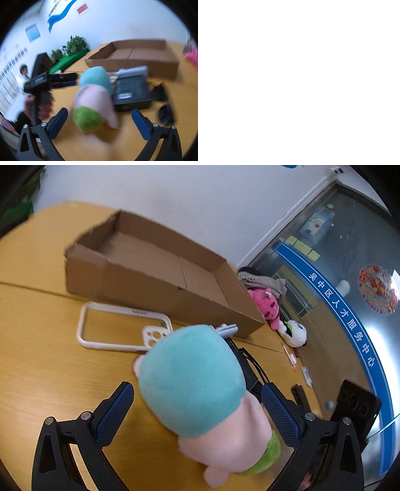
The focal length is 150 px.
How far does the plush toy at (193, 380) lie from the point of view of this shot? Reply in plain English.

Roughly 12.2 centimetres from the viewpoint.

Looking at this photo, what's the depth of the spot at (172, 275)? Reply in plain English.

Roughly 37.8 centimetres.

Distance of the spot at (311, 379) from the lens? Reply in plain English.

66.4 centimetres.

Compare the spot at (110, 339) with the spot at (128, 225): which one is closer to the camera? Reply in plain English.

The spot at (110, 339) is closest.

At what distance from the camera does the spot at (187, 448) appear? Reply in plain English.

12.9 centimetres.

